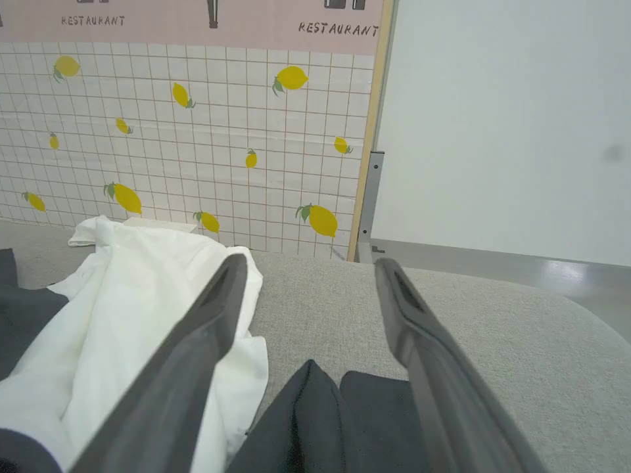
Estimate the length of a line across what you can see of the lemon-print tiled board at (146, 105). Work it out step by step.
Physical span ~ 48.2 cm
Endpoints: (140, 215), (150, 43)
Span in pixels = sqrt((150 - 140)**2 + (215 - 43)**2) = 172 px
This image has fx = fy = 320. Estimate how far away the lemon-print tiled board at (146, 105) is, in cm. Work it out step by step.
Distance from the camera = focal length * physical span / span in pixels = 320 * 48.2 / 172 = 89.7 cm
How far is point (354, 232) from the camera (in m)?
0.918
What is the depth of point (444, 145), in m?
0.964
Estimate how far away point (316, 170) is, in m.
0.858
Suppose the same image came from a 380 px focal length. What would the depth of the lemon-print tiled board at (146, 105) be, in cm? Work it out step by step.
Distance from the camera = focal length * physical span / span in pixels = 380 * 48.2 / 172 = 106.5 cm
